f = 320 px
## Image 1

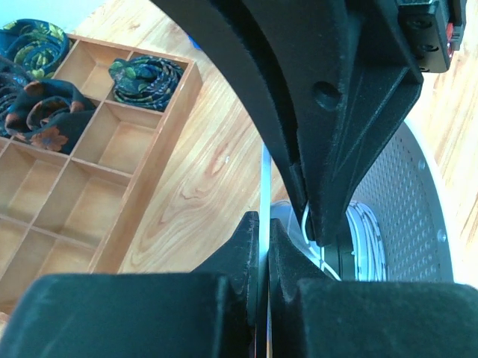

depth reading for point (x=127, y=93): 15.9 inches
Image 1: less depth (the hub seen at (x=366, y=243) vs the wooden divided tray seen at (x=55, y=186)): the hub
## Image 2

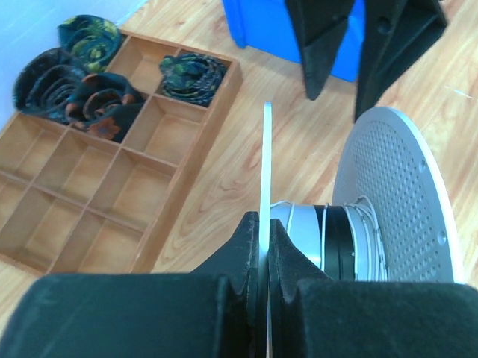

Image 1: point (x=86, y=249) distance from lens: 15.3 inches
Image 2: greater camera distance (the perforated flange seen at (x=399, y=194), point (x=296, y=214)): point (x=296, y=214)
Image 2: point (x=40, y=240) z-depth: 17.0 inches
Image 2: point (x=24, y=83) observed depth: 17.7 inches
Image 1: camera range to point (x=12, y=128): 15.1 inches
